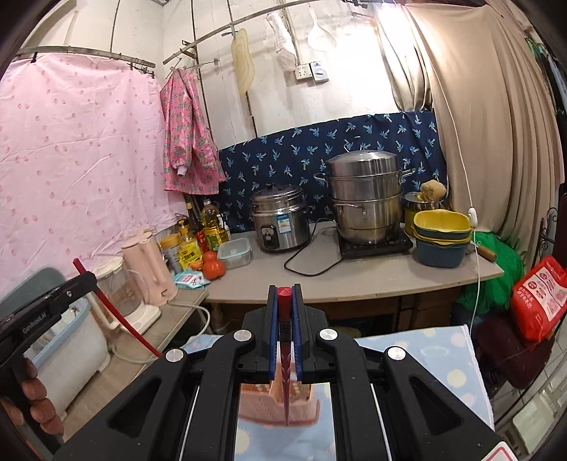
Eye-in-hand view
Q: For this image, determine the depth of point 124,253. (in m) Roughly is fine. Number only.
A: 0.59
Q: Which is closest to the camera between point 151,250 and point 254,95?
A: point 151,250
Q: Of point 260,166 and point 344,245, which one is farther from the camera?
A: point 260,166
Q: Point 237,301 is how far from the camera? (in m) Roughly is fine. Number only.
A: 0.70
